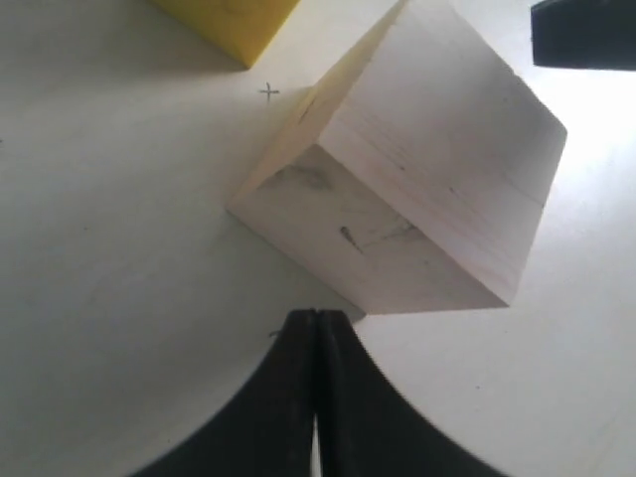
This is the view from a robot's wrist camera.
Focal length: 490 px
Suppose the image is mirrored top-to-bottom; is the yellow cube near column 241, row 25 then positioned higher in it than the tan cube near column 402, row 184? no
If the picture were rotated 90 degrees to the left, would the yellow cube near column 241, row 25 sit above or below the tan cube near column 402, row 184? below
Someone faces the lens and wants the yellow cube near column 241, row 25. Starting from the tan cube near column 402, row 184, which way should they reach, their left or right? right
